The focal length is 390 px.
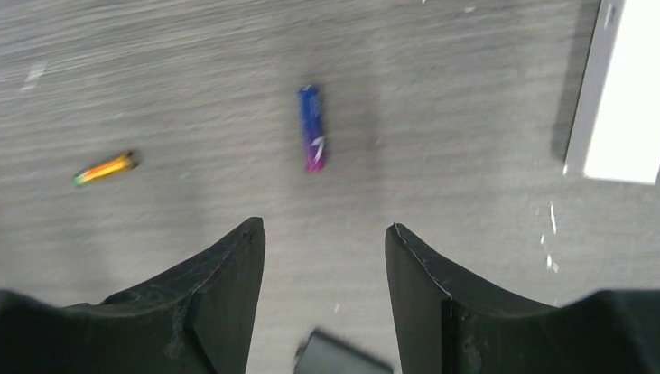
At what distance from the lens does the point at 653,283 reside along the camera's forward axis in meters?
0.197

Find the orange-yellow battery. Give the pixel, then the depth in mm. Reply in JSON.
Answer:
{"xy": [105, 167], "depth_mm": 235}

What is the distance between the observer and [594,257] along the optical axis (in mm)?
199

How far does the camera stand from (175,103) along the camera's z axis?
22.5 cm

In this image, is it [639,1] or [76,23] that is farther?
[76,23]

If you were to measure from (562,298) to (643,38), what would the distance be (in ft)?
0.431

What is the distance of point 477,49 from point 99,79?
213 mm

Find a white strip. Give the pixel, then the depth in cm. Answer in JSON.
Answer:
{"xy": [636, 70], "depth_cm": 15.4}

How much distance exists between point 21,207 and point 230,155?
165 mm

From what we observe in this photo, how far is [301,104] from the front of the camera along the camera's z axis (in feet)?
0.688

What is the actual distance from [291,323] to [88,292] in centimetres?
15.0

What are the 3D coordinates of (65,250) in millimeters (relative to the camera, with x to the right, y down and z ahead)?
(-184, 44, 270)

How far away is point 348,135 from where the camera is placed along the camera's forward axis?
21.0cm

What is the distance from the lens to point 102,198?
252 millimetres

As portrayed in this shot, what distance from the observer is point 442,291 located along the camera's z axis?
8.2 cm

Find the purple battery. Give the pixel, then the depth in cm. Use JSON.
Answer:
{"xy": [312, 140], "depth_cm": 20.6}

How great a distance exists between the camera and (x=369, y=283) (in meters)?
0.229

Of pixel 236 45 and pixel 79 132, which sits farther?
pixel 79 132

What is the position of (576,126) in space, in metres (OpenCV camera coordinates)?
(0.115, -0.029, 0.181)

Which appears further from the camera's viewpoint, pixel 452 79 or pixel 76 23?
pixel 76 23
